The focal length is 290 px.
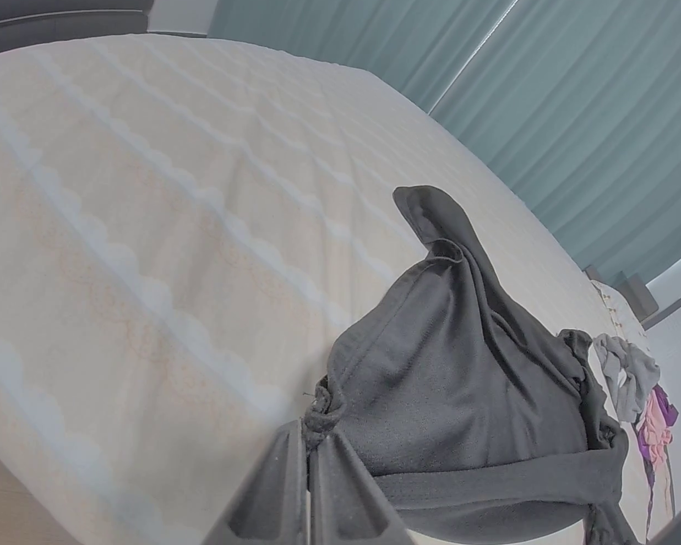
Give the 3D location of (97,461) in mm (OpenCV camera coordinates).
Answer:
(-95, 76, 75)

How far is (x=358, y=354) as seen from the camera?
0.15 meters

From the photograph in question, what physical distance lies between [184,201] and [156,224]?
0.03 meters

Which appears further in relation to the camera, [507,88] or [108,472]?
[507,88]

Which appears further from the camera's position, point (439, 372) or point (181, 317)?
point (439, 372)

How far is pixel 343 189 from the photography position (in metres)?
0.29

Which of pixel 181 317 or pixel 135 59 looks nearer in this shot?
pixel 181 317

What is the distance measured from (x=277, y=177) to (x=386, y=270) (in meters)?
0.12

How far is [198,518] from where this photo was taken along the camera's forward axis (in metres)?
0.08

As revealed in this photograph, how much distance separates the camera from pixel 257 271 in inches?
6.79

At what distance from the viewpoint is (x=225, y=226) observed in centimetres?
17.8

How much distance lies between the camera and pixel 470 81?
49.05 inches

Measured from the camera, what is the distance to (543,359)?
280 millimetres

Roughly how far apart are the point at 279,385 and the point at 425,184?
0.41m

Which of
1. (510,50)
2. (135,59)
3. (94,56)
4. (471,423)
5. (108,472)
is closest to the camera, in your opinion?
(108,472)

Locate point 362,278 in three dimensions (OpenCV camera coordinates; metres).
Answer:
(0.017, 0.005, 0.221)

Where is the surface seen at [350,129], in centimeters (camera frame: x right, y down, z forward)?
(2.0, -22.8, 43.1)

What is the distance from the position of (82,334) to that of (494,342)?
0.30m

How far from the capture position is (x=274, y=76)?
432 mm

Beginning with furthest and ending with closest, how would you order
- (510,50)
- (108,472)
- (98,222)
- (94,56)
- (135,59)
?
(510,50)
(135,59)
(94,56)
(98,222)
(108,472)

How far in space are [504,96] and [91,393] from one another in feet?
5.74

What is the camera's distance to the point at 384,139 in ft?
1.61

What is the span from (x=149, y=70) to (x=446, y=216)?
1.257 feet
